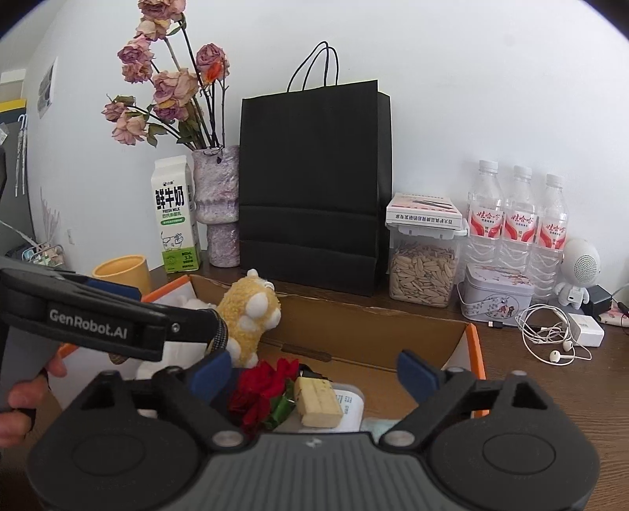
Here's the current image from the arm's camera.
<question>Which is further off, the pale yellow block located at <318, 400> or the spot at pixel <146, 123>?</question>
<answer>the spot at pixel <146, 123></answer>
<question>Report the depth value at the box located at <373, 326>. A rough figure will do.</question>
<answer>27 centimeters</answer>
<question>Report the depth value at the spot at pixel <502, 147>. A rough figure will do.</question>
<answer>38 centimeters</answer>
<question>In terms of distance from the camera, does the spot at pixel <355, 356> exceed the spot at pixel <207, 206>?</question>
<answer>no</answer>
<question>The box located at <373, 326> from the pale yellow block located at <318, 400>, distance? A rough figure will do.</question>
<answer>14 centimeters</answer>
<question>camera to the spot at pixel <223, 198> distance pls
A rough figure will do.</question>
<answer>51 centimeters</answer>
<question>Straight-line distance, the spot at pixel <545, 222> to the spot at pixel <502, 147>? A rough figure will do.</question>
<answer>14 centimeters</answer>
